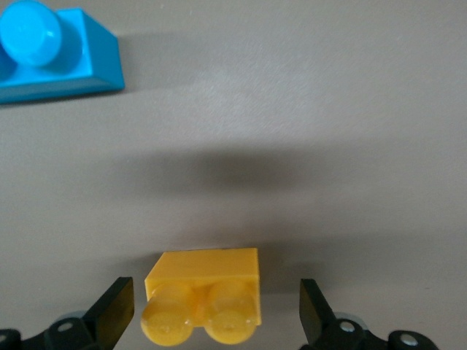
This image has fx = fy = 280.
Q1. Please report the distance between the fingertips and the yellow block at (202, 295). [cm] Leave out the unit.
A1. 1.4

